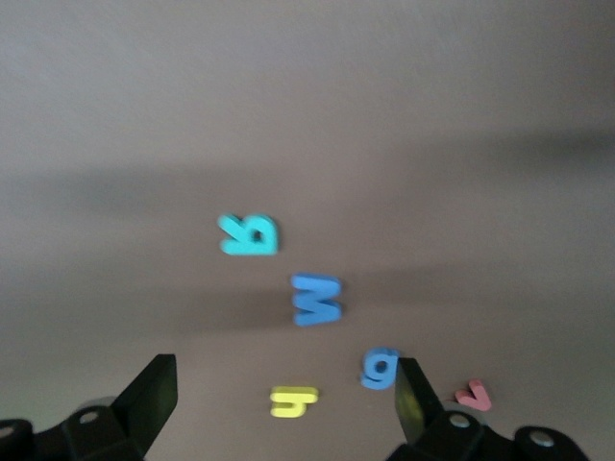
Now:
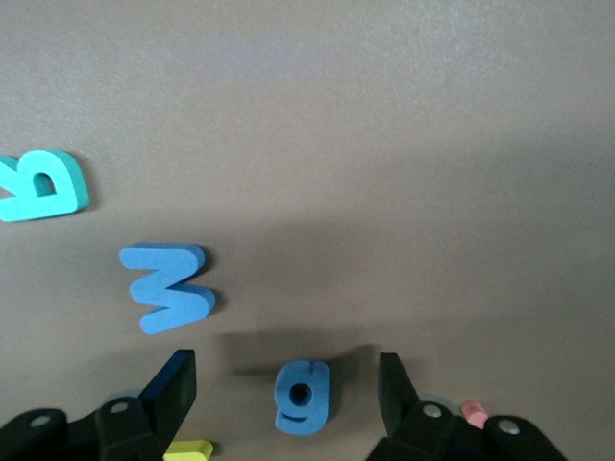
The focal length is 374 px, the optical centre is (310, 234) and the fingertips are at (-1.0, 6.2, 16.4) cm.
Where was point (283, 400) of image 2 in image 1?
[369, 369]
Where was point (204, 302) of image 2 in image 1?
[336, 310]
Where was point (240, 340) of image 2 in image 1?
[350, 333]
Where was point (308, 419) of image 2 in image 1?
[383, 380]
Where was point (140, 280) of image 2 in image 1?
[303, 296]
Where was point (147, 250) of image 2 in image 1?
[310, 279]
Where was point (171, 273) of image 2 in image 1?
[321, 294]
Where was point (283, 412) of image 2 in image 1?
[368, 375]
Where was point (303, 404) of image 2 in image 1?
[381, 372]
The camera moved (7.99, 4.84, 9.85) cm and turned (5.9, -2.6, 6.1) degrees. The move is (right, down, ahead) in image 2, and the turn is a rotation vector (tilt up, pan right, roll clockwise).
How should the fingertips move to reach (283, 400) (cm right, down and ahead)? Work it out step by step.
In image 1: (369, 369)
Lens distortion: small
Corrected for the turn = (369, 369) rotated by (-5.9, 2.6, -6.1) degrees = (406, 407)
Shift in x = 406 - 283 = 123 px
Pixels from centre = 406 - 310 = 96 px
Depth = (focal length * move right - pixels from centre * move ahead) / shift = (374 * 7.99 - 96 * 9.85) / 123 = (2988.26 - 945.6) / 123 = 2042.66 / 123 = 16.6 cm
Right of the camera = (x - centre x) * depth / focal length = (283 - 310) * 16.6 / 374 = -1.2 cm
Down from the camera = (y - centre y) * depth / focal length = (400 - 234) * 16.6 / 374 = 7.4 cm
From the fingertips = (right, down, depth) - fingertips = (-1.2, 7.4, 16.6) - (-1.0, 6.2, 16.4) = (-0.2, 1.2, 0.2) cm
Would closing now pinch that exact spot? maybe
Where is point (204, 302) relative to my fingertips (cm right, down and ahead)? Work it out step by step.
In image 1: (336, 310)
Lens distortion: small
Corrected for the turn = (336, 310) rotated by (-5.9, 2.6, -6.1) degrees = (364, 347)
Shift in x = 364 - 204 = 160 px
Pixels from centre = 364 - 310 = 54 px
Depth = (focal length * move right - pixels from centre * move ahead) / shift = (374 * 7.99 - 54 * 9.85) / 160 = (2988.26 - 531.9) / 160 = 2456.36 / 160 = 15.4 cm
Right of the camera = (x - centre x) * depth / focal length = (204 - 310) * 15.4 / 374 = -4.4 cm
Down from the camera = (y - centre y) * depth / focal length = (302 - 234) * 15.4 / 374 = 2.8 cm
From the fingertips = (right, down, depth) - fingertips = (-4.4, 2.8, 15.4) - (-1.0, 6.2, 16.4) = (-3.4, -3.4, -1.0) cm
Would closing now pinch that exact spot? no
